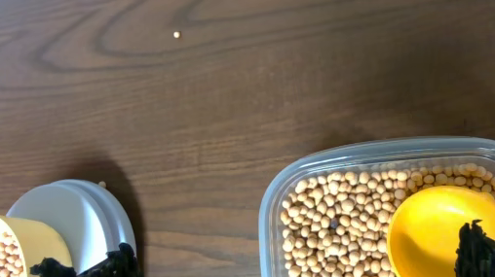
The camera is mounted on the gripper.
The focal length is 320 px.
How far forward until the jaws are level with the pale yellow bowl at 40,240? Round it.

0.12 metres

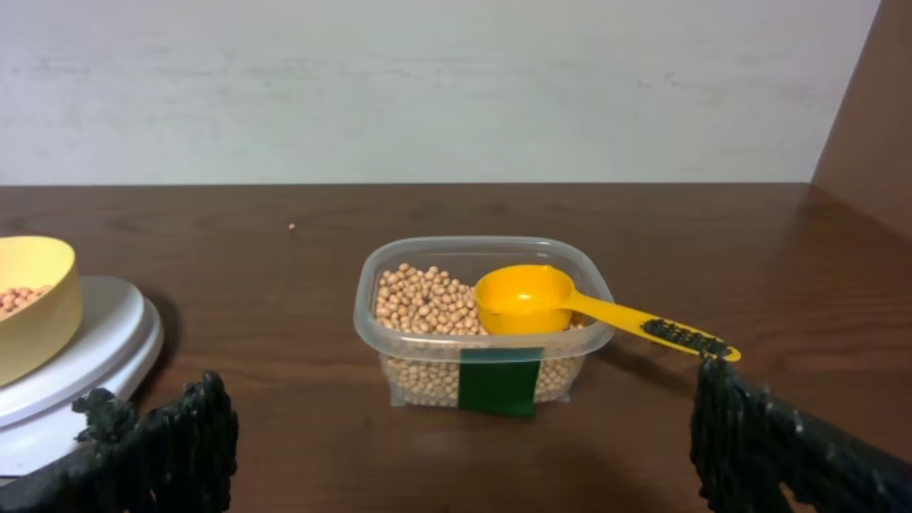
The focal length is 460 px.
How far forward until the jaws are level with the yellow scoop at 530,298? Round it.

0.20 metres

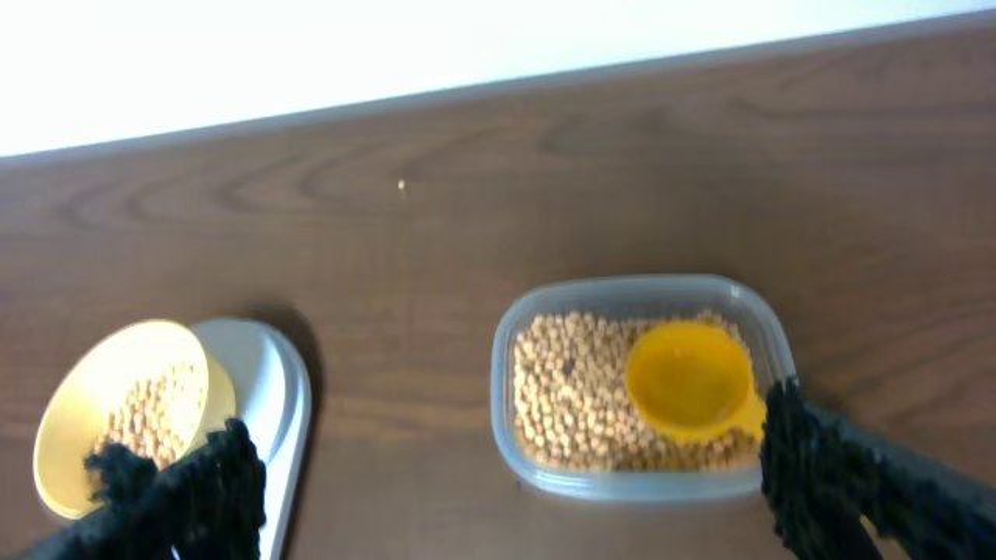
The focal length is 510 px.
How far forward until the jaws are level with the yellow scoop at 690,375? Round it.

0.16 metres

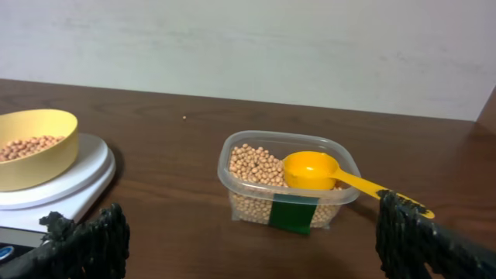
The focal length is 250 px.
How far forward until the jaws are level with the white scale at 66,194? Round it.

0.15 metres

